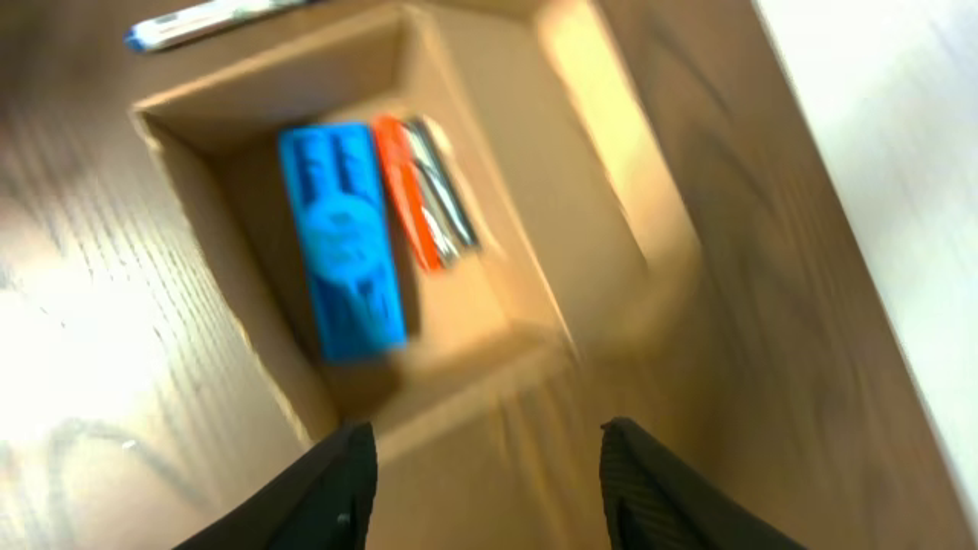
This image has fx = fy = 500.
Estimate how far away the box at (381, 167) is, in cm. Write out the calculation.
Real size ~ 19.6 cm
Endpoints: (313, 30), (494, 393)
Size in pixels = sqrt((494 - 313)**2 + (393 - 30)**2) = 406 px
Depth = focal length * real size / size in pixels = 500 * 19.6 / 406 = 24.1 cm
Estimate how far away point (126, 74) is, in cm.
30.2
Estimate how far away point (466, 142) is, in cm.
25.8
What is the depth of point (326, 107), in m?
0.31
